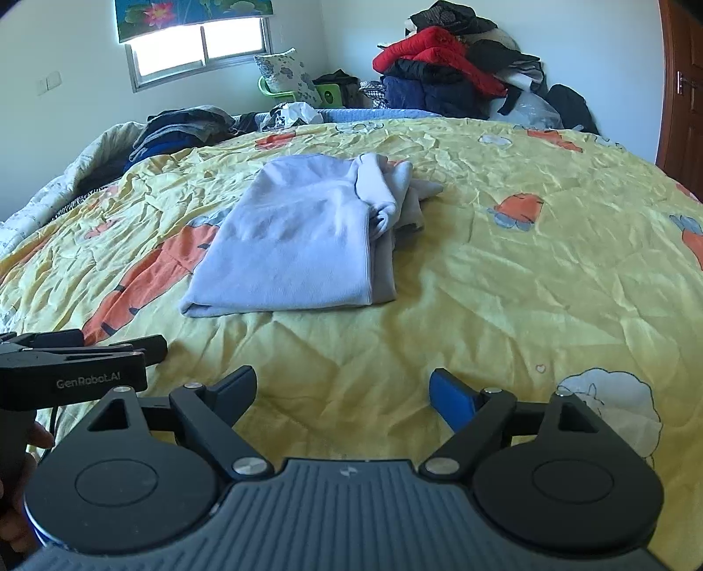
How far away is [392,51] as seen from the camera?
1398 mm

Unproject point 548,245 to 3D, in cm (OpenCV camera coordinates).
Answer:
(16.9, -4.0, 23.3)

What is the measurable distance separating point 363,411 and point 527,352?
95 millimetres

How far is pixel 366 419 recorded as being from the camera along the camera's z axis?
142 millimetres

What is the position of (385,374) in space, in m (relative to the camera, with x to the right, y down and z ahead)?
(0.020, 0.040, 0.161)

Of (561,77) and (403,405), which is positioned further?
(561,77)

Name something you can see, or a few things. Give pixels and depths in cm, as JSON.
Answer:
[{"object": "sweater", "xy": [294, 237], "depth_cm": 24.4}]

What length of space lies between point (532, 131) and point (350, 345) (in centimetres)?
67.9

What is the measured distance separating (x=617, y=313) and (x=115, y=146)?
1.43m

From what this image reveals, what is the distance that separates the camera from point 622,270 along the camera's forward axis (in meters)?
0.20

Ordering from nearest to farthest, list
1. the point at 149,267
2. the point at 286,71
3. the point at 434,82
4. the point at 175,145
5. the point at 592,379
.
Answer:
the point at 592,379 → the point at 149,267 → the point at 175,145 → the point at 434,82 → the point at 286,71

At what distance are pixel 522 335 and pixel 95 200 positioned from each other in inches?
34.50

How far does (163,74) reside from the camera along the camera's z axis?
1.59m

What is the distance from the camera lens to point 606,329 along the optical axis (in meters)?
0.16

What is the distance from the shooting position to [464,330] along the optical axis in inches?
6.94

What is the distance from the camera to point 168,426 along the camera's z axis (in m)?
0.08

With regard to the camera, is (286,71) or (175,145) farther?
(286,71)

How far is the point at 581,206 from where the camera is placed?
0.28 m
